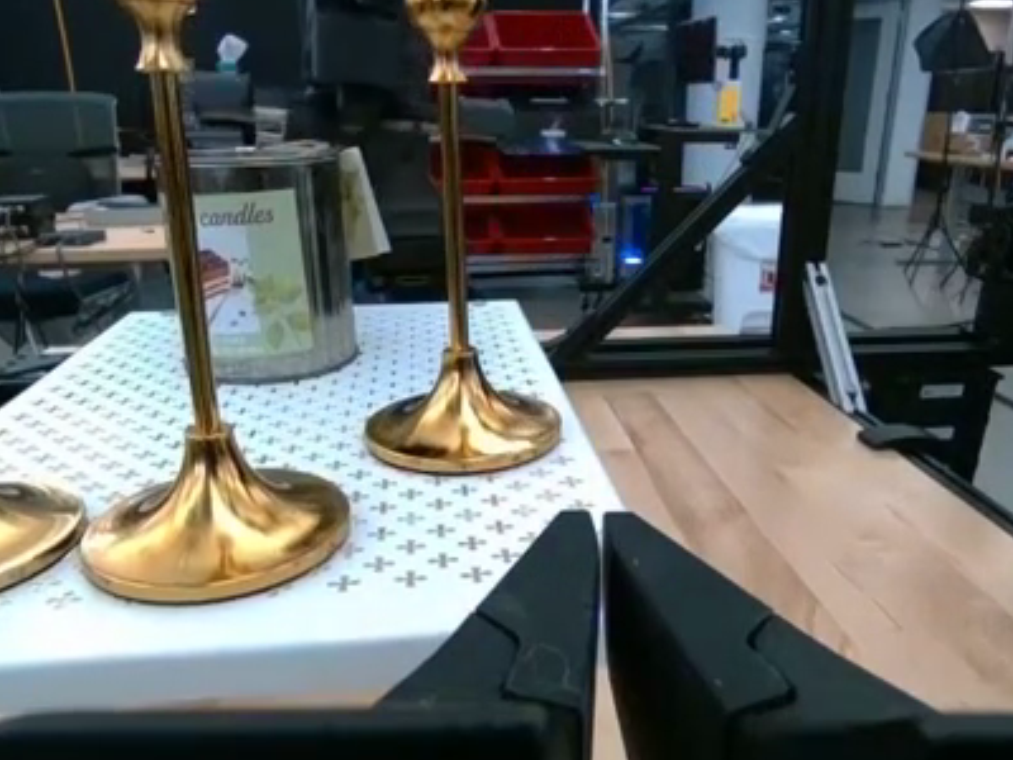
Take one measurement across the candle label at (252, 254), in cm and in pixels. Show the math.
Actual size: about 6.2 cm
Edge pixels: (246, 193), (263, 354)
Size in the image = sqrt((263 - 246)^2 + (354 - 193)^2) = 162 px
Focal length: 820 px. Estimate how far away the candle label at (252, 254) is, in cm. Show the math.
Distance = focal length * actual size / size in the image = 820 * 6.2 / 162 = 31.4 cm
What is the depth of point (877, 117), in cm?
468.2
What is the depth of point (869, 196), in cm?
485.8
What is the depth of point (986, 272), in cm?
82.4
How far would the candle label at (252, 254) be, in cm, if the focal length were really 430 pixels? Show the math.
Distance = focal length * actual size / size in the image = 430 * 6.2 / 162 = 16.5 cm
